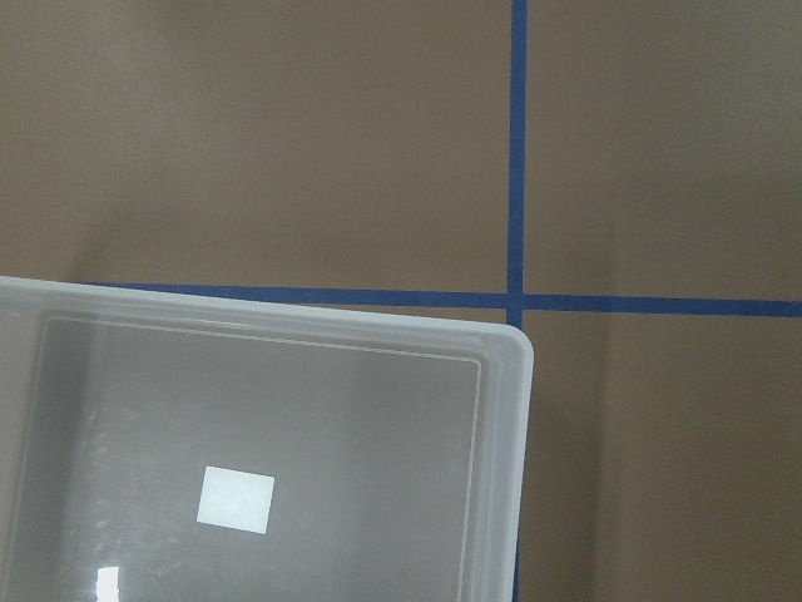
[request] To pick up the white label, how wide is it across? [metres] Use a full sentence.
[reply] A grasp on the white label requires a jaw opening of about 0.044 m.
[request] Range to the white label? [metres] Use a full sentence.
[reply] The distance between the lens and the white label is 0.370 m.
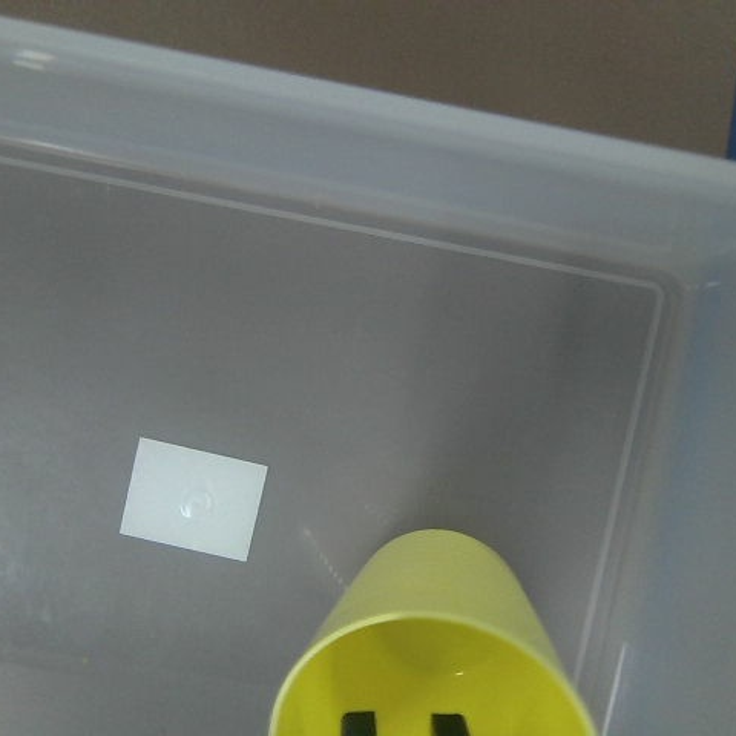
[request] Range to the yellow cup? [metres] Use a full sentence.
[reply] The distance between the lens and the yellow cup is 0.240 m.
